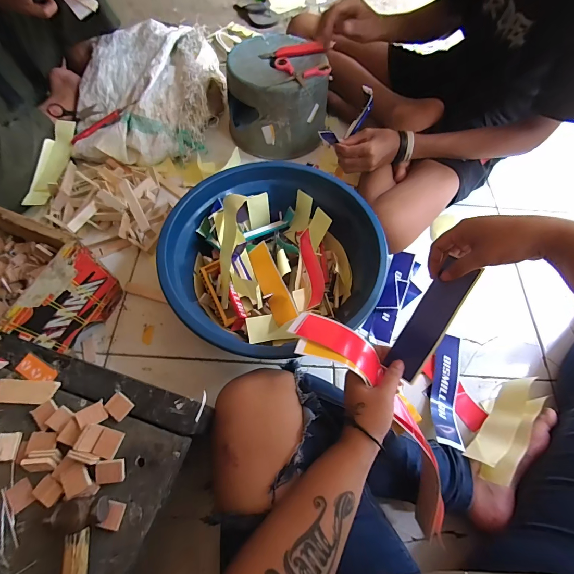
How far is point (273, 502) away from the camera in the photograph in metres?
0.34

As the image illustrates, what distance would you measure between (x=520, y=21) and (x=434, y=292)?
0.56 meters

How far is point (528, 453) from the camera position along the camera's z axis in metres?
0.45

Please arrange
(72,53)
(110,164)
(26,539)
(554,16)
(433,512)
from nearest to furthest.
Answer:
(26,539) < (433,512) < (554,16) < (110,164) < (72,53)

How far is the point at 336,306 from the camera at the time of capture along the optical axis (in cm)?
58.1

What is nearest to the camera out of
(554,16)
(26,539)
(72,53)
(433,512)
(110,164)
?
(26,539)

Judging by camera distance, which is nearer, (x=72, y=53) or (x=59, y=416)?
(x=59, y=416)

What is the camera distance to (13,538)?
27.2 cm

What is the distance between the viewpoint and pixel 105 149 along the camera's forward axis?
689 millimetres

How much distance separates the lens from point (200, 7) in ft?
4.67

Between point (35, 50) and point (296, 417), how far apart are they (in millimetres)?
990

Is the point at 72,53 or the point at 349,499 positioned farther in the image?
the point at 72,53

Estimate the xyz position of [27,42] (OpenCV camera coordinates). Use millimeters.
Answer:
(-588, -554, 701)

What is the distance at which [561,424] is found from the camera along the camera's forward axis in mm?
465

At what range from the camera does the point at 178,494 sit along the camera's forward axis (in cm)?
45.4

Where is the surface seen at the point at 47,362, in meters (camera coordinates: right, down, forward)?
(-0.261, 0.082, 0.337)

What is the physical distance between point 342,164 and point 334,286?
253mm

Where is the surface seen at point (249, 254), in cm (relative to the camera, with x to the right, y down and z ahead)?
(-6.9, -5.9, 57.0)

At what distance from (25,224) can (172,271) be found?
0.22 meters

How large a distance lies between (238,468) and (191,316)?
0.660 feet

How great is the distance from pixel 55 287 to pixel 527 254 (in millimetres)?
591

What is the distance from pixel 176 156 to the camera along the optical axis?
28.87 inches

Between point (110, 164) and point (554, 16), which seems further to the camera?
point (110, 164)
